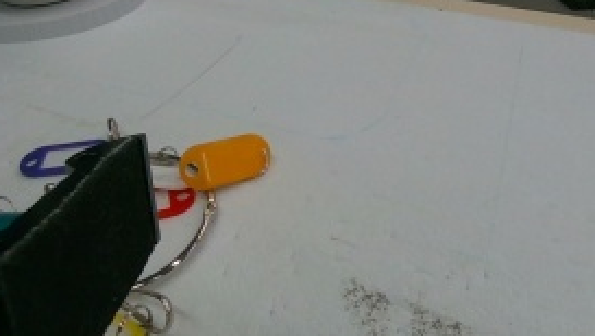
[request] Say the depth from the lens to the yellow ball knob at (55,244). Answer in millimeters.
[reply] Not visible
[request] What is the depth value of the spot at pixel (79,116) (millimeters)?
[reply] 294
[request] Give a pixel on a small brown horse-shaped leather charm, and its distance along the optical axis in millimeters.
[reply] No small brown horse-shaped leather charm in this image
